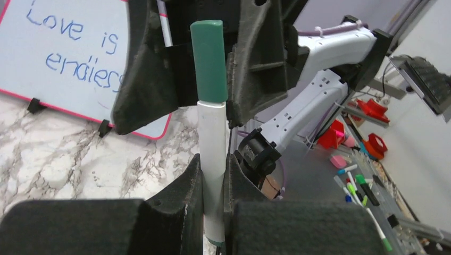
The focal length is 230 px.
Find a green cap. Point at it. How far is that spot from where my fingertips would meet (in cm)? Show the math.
Where the fingertips would meet: pixel (216, 159), depth ≈ 14.9 cm
Green cap: pixel (207, 32), depth ≈ 8.7 cm
Forward = object depth - fingertip depth = 8.7 - 14.9 = -6.2 cm
Right of the fingertips ≈ 0.0 cm
Down from the fingertips ≈ -5.6 cm
Straight-line distance = √(forward² + right² + down²) = √((-6.2)² + 0.0² + (-5.6)²) = 8.4 cm
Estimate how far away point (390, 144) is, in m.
2.646
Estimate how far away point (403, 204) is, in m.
2.277
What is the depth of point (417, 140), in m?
2.328
